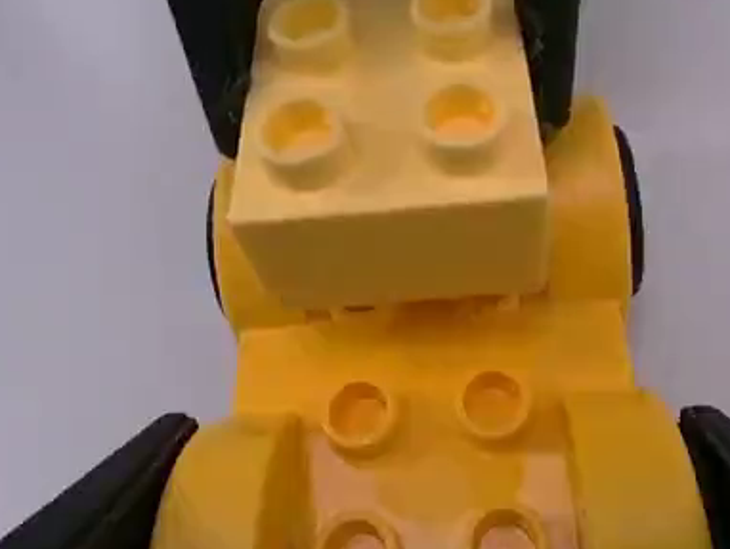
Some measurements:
Relative to the jaws, the side-to-side position of the yellow car at pixel 427,354 is two millimetres to the left.
Aligning the fingers with the yellow car at pixel 427,354, as seen in the wrist camera, takes a vertical move of eleven millimetres up.
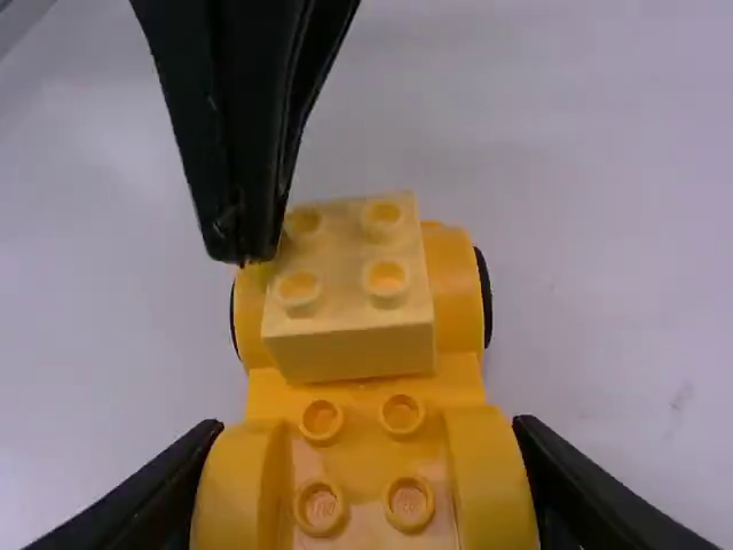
Aligning the fingers with the yellow chassis at pixel 368,397, as seen in the wrist camera, takes a vertical move of ten millimetres up.
